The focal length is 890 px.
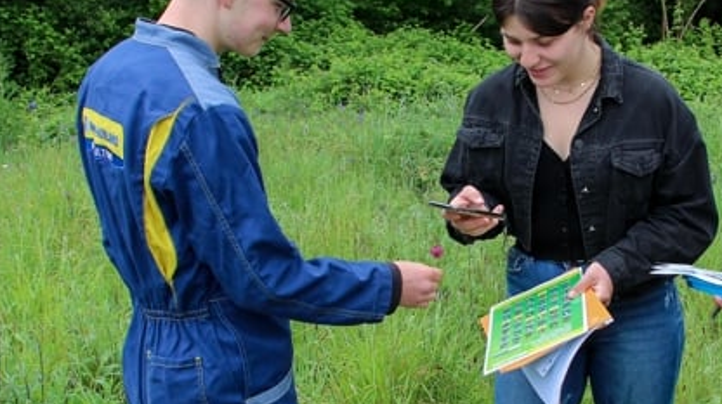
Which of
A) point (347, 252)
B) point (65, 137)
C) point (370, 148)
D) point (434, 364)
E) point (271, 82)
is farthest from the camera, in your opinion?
point (271, 82)

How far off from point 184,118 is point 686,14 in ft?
51.6

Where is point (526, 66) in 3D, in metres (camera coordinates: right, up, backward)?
(0.41, 0.34, -2.19)

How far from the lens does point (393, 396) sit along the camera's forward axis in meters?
3.30

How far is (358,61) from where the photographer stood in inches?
399

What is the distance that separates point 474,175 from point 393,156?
12.2 feet

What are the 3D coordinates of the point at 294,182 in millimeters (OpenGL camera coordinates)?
(-378, 111, -5232)

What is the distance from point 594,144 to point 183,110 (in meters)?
1.00

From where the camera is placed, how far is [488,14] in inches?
610

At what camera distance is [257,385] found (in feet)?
6.40

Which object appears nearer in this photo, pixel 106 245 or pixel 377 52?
pixel 106 245

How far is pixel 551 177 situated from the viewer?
223 cm

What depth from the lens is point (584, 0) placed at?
2101 mm

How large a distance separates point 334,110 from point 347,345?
16.5 feet

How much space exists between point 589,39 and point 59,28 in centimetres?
1082

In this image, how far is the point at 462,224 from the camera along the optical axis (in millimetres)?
2366

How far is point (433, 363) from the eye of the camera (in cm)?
342

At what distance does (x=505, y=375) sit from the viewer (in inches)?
91.8

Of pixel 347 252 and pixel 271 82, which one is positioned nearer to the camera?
pixel 347 252

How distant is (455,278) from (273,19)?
91.8 inches

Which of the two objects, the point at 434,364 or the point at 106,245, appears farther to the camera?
the point at 434,364

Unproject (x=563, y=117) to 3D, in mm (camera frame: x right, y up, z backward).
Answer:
(516, 217, -2231)

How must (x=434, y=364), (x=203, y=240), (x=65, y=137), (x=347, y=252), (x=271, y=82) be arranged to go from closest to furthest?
(x=203, y=240), (x=434, y=364), (x=347, y=252), (x=65, y=137), (x=271, y=82)
